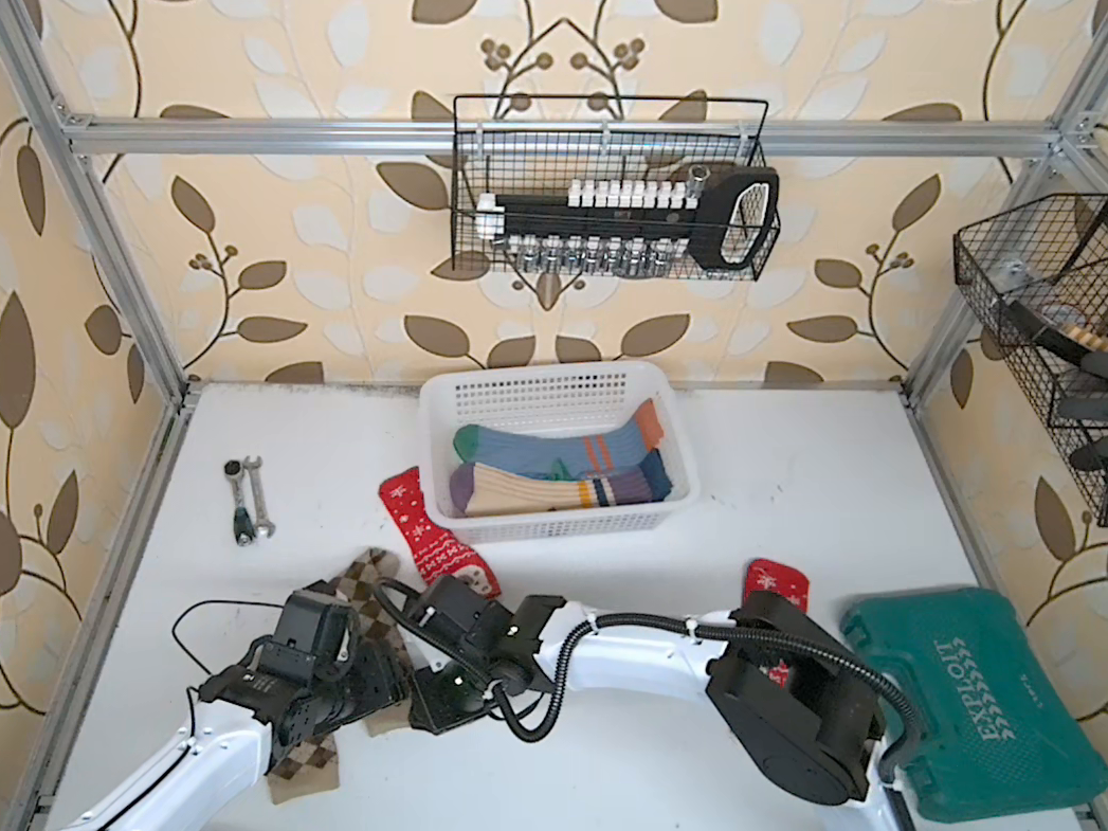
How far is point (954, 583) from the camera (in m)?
1.009
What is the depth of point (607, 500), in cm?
106.3
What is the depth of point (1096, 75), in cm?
86.7
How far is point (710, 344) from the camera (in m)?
1.204
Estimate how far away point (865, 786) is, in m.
0.541
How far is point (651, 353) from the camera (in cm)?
120.9
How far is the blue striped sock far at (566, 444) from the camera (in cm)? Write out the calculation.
Real span ≈ 28.2 cm
Edge pixels: (467, 459), (665, 430)
Span in pixels = √((665 − 467)² + (459 − 430)²) = 200 px
Focal length ≈ 780 px
Distance = focal length × real span / span in pixels = 780 × 28.2 / 200 = 110.0 cm
